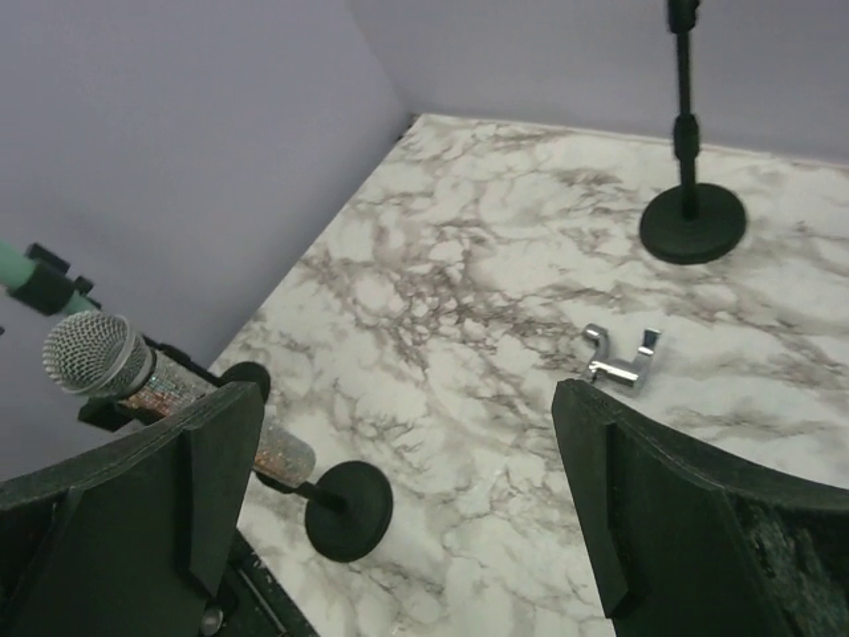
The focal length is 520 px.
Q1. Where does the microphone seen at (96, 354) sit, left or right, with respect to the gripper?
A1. Left.

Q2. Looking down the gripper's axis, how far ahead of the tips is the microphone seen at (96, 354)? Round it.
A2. Approx. 0.09 m.

